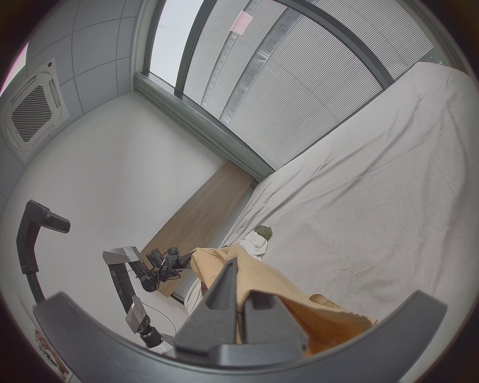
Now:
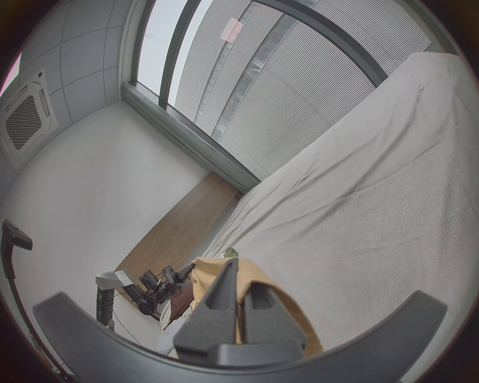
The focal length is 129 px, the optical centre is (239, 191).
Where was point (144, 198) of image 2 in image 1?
[164, 185]
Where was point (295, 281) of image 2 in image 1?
[333, 233]
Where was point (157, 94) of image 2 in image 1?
[172, 85]
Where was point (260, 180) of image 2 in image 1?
[274, 169]
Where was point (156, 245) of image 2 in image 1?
[179, 229]
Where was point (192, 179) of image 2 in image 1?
[210, 167]
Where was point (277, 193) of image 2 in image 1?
[299, 178]
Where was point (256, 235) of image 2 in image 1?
[286, 211]
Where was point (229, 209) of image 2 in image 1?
[245, 196]
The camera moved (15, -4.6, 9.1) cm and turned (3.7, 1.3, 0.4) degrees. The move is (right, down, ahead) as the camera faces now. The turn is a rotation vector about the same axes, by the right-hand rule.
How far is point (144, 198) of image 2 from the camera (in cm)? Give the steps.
Match in image 1: (164, 185)
Lens distortion: too large to triangulate
Depth: about 107.8 cm
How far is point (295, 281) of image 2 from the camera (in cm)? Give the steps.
Match in image 1: (333, 233)
Lens distortion: too large to triangulate
Depth: about 22.3 cm
